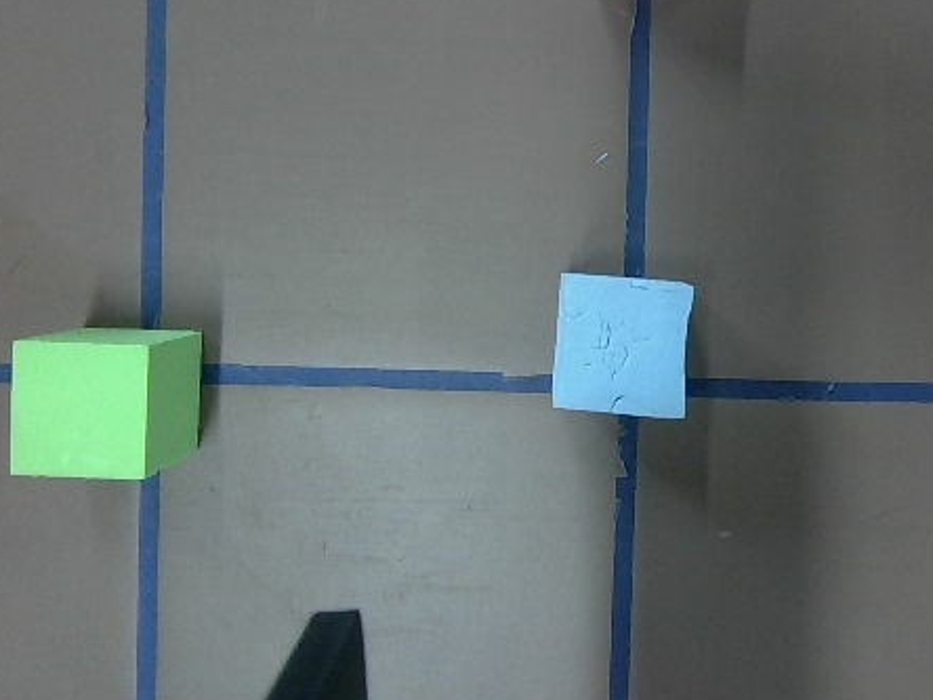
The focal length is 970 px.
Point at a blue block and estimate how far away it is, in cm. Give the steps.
Pixel: (623, 324)
Endpoints: (617, 412), (627, 278)
Size in pixels = √((627 - 617)² + (412 - 278)²) = 134 px
True size ≈ 5.9 cm
Depth = focal length × true size / size in pixels = 970 × 5.9 / 134 = 42.7 cm
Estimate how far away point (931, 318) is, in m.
0.487
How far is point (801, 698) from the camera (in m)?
0.492
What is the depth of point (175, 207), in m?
0.483
